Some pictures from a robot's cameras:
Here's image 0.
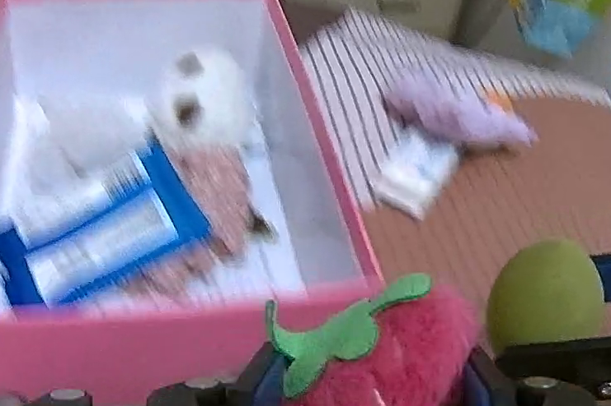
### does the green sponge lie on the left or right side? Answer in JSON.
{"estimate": "right"}

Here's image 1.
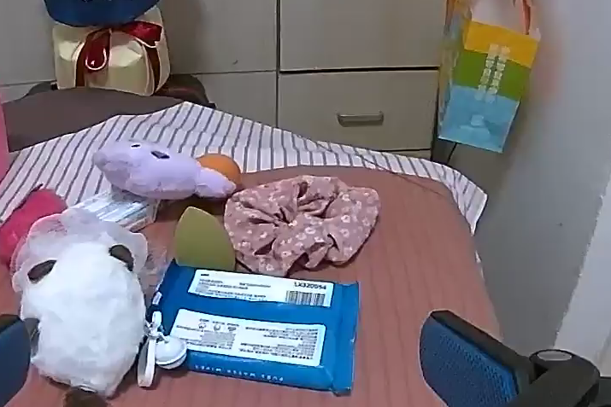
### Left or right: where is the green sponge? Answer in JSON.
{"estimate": "left"}

